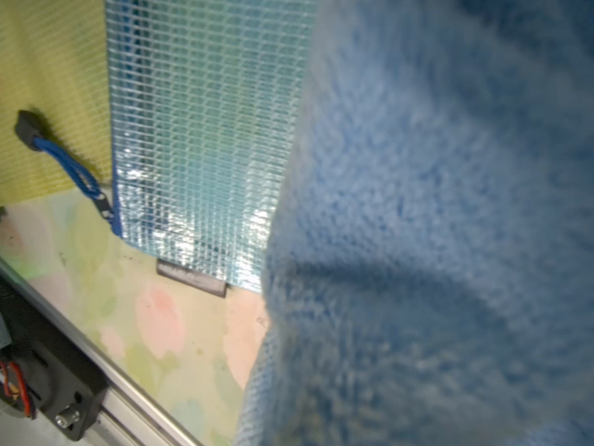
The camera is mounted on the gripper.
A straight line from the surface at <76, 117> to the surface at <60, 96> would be 12 mm long.
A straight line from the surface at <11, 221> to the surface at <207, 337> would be 143 mm long.
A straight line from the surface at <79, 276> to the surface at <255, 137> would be 144 mm long.
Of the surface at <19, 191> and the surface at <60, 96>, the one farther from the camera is the surface at <19, 191>.
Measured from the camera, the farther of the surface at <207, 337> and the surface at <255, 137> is the surface at <207, 337>.
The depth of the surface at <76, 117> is 136 mm.
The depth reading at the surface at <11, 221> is 182 mm.
